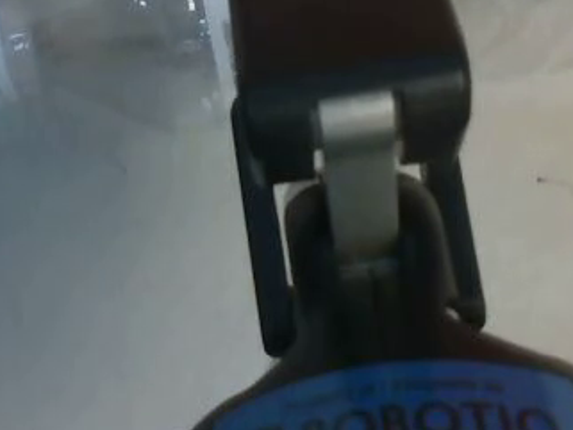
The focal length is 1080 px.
Pixel (250,304) vs pixel (90,25), which is nearer the lens? Tell me briefly.
Should be pixel (90,25).

Guess how far pixel (191,252) is from the lens. Tell me briefly.
40.5 cm, roughly.

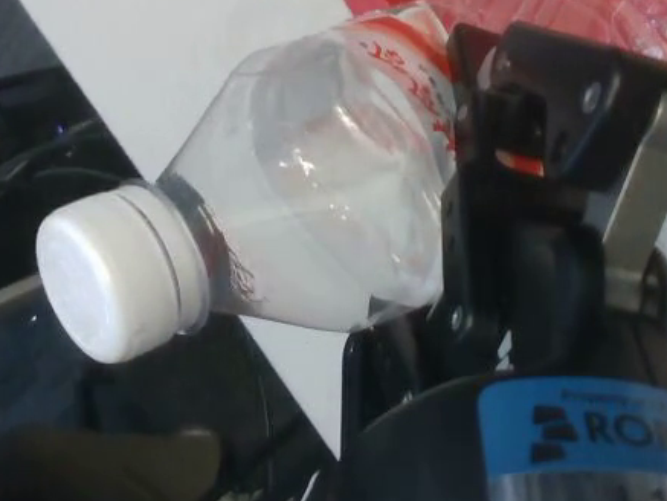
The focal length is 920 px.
Pixel (58,93) vs pixel (12,396), which is nearer the lens? Tell me briefly.
Should be pixel (58,93).

Guess how far pixel (48,177) is from the lens. Tell me briefly.
149.8 cm, roughly.

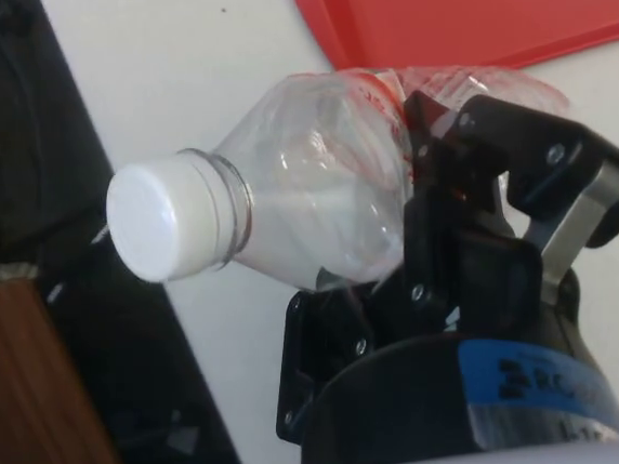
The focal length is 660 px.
Pixel (60,119) vs pixel (614,21), which is nearer the lens? Tell me briefly.
Should be pixel (614,21).

Guess how far pixel (174,368) is from the lens. Tell me briefly.
131.1 cm, roughly.

